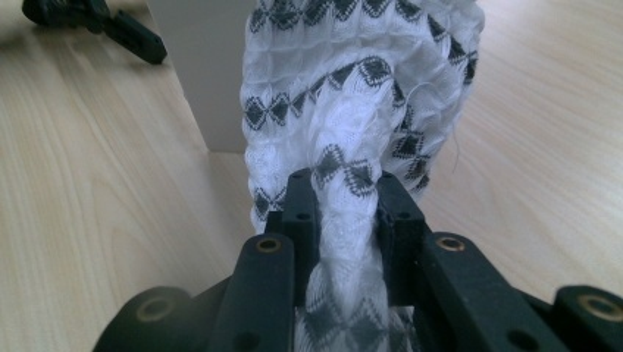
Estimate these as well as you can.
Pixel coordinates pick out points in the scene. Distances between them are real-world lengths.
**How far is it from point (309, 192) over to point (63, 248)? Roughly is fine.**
~0.15 meters

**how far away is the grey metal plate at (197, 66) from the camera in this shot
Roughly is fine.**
~0.15 meters

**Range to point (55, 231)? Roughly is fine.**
~0.17 meters

